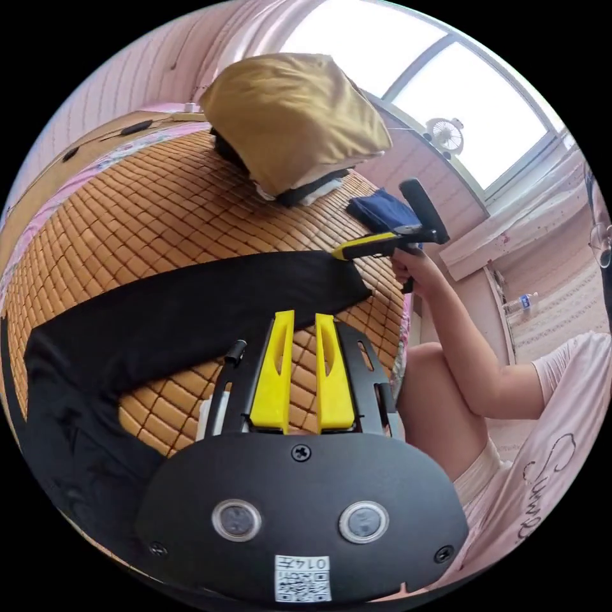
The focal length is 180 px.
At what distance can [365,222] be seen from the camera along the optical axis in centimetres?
52.8

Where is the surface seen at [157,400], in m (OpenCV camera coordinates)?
(-0.201, 0.119, 0.169)

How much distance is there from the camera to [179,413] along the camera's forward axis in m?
0.18

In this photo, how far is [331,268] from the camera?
1.226ft

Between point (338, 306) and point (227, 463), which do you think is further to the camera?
point (338, 306)

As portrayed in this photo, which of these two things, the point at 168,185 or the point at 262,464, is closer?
the point at 262,464

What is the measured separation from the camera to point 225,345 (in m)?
0.23

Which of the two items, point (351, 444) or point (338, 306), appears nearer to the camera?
point (351, 444)

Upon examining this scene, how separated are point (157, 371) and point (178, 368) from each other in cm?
3.0

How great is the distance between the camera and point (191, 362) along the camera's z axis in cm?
20.3

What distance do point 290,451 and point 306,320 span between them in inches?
10.09

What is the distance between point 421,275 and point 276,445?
38.9 centimetres

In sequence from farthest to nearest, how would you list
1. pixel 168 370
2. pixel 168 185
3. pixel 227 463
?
pixel 168 185 > pixel 168 370 > pixel 227 463

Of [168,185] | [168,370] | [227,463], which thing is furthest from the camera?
[168,185]

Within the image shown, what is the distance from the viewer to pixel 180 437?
0.16 meters

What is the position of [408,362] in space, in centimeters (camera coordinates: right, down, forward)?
(25.5, 12.9, 40.1)

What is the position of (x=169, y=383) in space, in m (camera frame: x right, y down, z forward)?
(-0.185, 0.097, 0.186)

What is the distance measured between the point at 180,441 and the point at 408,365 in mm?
480

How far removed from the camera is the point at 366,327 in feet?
1.19

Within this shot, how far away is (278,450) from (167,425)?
235mm

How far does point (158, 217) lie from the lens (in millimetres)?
263

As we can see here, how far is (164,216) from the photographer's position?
26.9 centimetres

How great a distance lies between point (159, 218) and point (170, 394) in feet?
1.10
